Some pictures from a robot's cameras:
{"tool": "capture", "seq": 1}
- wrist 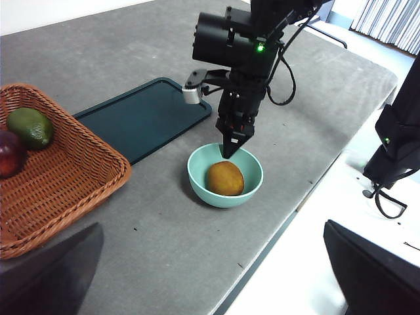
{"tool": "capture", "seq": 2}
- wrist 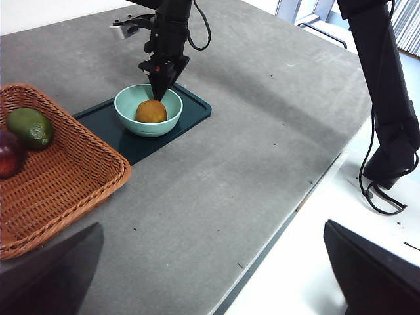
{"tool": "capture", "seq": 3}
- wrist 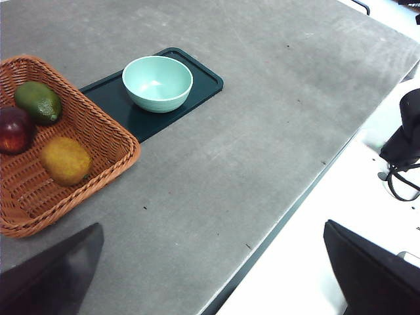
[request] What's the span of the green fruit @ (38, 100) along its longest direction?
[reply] 8 cm.
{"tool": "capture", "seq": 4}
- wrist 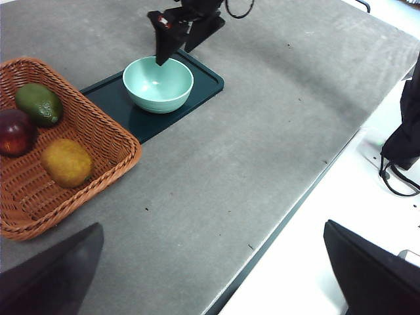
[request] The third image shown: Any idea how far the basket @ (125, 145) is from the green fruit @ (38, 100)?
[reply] 15 cm.
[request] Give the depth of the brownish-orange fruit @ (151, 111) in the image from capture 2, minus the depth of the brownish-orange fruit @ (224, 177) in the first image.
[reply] 8 cm.
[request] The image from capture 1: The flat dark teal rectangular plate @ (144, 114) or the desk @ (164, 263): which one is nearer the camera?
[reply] The desk.
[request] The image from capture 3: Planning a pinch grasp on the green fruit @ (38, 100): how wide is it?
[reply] 5 cm.
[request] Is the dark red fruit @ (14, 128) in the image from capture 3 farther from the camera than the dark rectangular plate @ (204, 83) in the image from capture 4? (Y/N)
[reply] N.
